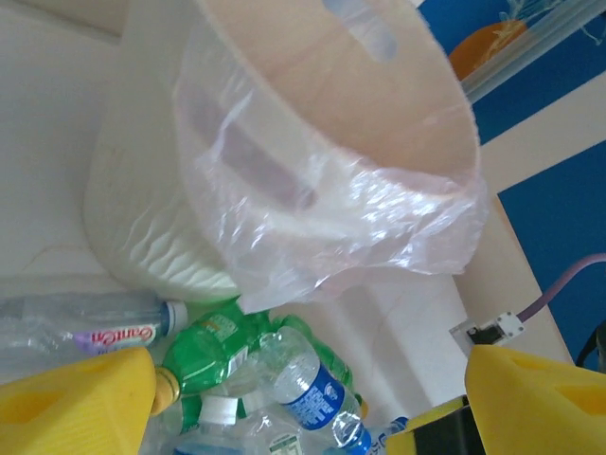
Relative to my fingertips, how far to the side is the bin at (142, 227)? Roughly is fine. 0.13 m left
How far should I advance the hand so its fingertips are level with the bin at (142, 227)? Roughly is fine. 0.18 m
